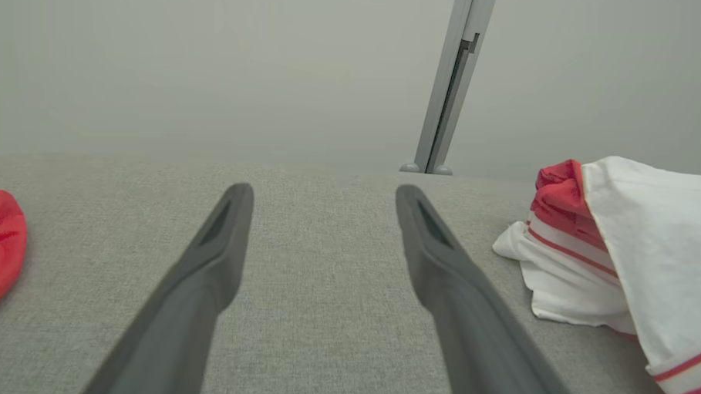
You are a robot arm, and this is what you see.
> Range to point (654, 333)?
about 21.4 cm
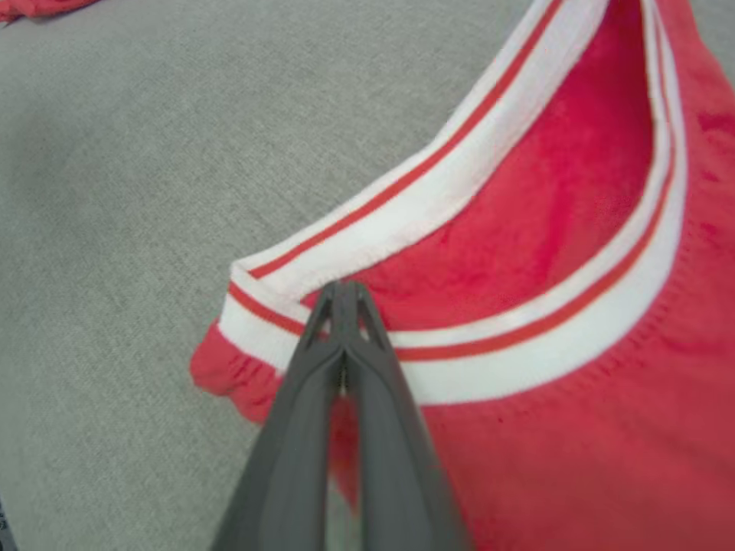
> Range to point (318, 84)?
about 17.3 cm
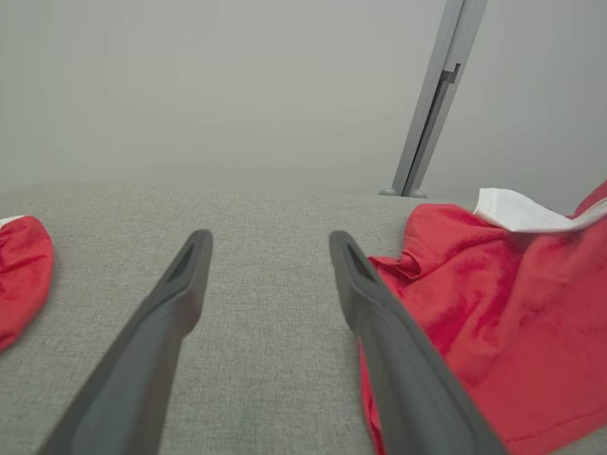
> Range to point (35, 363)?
about 15.9 cm
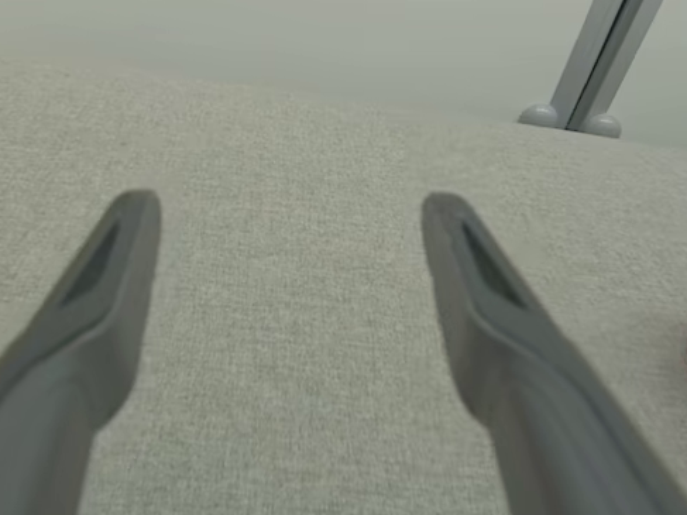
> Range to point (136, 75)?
about 39.1 cm
